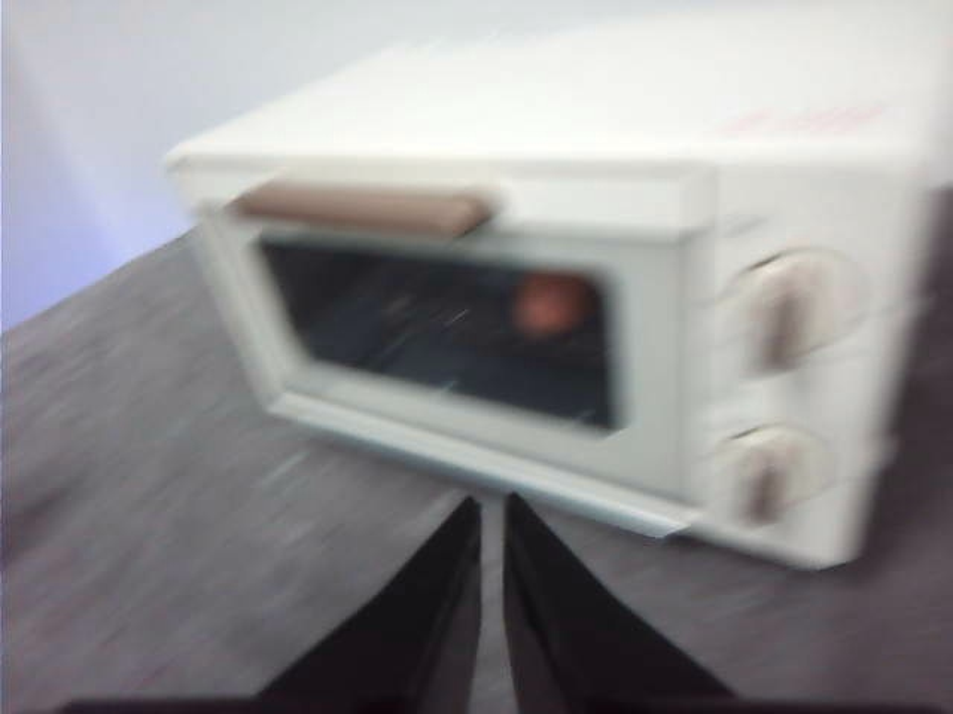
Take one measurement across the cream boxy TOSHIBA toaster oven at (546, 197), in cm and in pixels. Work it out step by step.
Physical size ≈ 27.2 cm
Endpoints: (507, 488), (570, 30)
Size in the image = √((570 − 507)² + (488 − 30)²) = 462 px
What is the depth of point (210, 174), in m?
0.353
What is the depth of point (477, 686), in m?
0.302
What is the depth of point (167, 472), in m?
0.475
